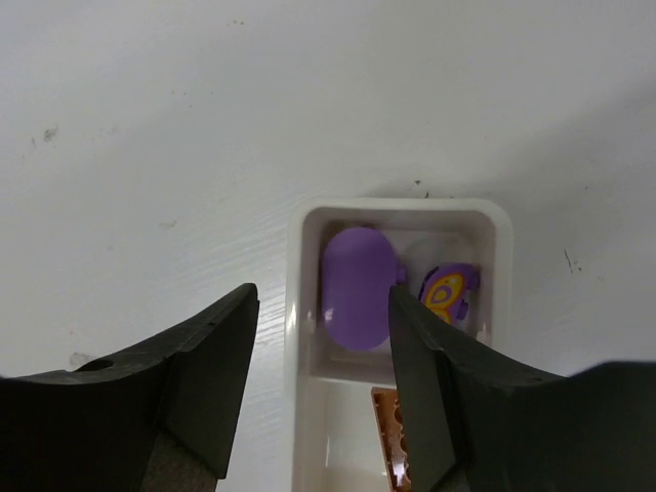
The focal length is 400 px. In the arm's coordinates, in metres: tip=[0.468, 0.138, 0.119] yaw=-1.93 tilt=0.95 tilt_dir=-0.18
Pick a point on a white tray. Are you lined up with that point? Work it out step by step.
White tray: at (333, 453)
Going straight down, the gripper lands at: (355, 286)
Error right in the picture: about -0.020 m
Error up in the picture: about -0.104 m
Picture right, in the arm's axes = (cos(yaw), sin(yaw)) = (cos(-1.93), sin(-1.93)) = (-0.352, -0.936)
Picture up, in the arm's axes = (-sin(yaw), cos(yaw)) = (0.936, -0.352)
Move = error right * picture right + error up * picture up = -0.020 * (-0.352, -0.936) + (-0.104) * (0.936, -0.352) = (-0.090, 0.055) m
New position = tip + move = (0.468, 0.138) + (-0.090, 0.055) = (0.378, 0.193) m
Distance to move = sqrt((-0.090)^2 + 0.055^2) = 0.105 m
Lined up (within 0.02 m)? 0.105 >= 0.02, so no
